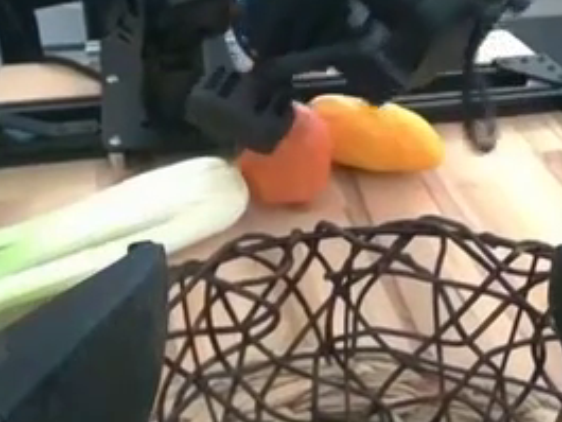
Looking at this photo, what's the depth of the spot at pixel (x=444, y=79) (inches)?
Around 25.7in.
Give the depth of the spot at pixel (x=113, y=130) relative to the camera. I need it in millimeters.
Estimated at 553mm.
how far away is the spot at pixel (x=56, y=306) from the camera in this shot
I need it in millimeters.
83mm from the camera.
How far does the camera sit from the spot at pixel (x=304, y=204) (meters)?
The depth is 0.519m.
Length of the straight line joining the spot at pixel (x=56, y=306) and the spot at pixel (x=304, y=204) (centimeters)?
Approximately 43.8cm.
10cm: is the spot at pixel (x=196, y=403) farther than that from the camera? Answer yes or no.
Yes
